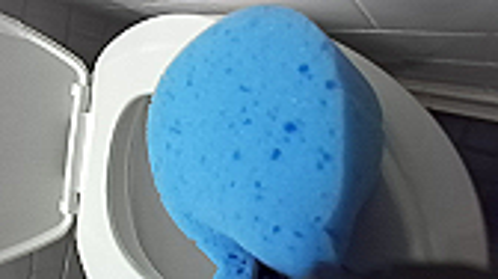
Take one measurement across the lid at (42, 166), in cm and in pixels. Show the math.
Real size ≈ 31.0 cm
Endpoints: (42, 37), (42, 244)
Size in pixels = 244 - 37 = 207 px
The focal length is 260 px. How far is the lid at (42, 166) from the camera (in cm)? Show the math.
Depth = focal length × real size / size in pixels = 260 × 31.0 / 207 = 38.9 cm
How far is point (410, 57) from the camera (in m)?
0.284
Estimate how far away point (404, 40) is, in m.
0.239
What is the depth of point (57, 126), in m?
0.398
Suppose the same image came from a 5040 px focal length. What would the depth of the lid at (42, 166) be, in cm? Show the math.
Depth = focal length × real size / size in pixels = 5040 × 31.0 / 207 = 754.8 cm
